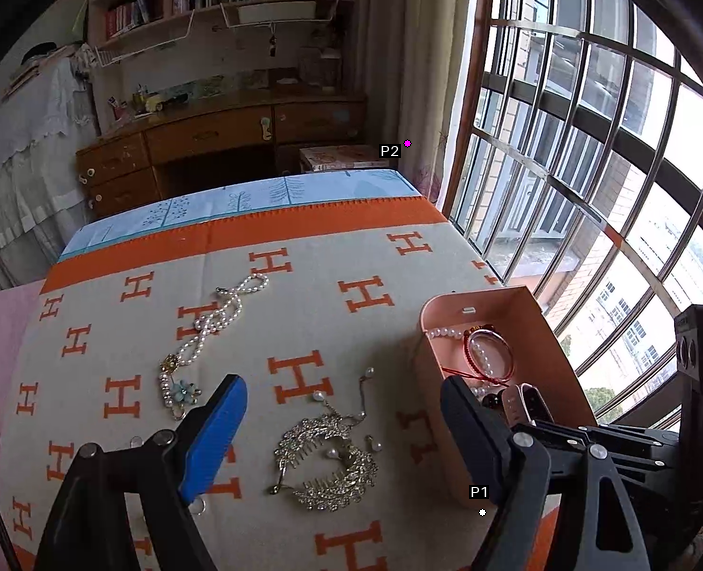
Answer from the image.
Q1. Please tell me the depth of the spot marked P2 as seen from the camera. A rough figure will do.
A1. The camera is separated from the spot marked P2 by 0.72 m.

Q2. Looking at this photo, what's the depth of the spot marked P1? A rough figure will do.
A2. In this image, the depth of the spot marked P1 is roughly 0.15 m.

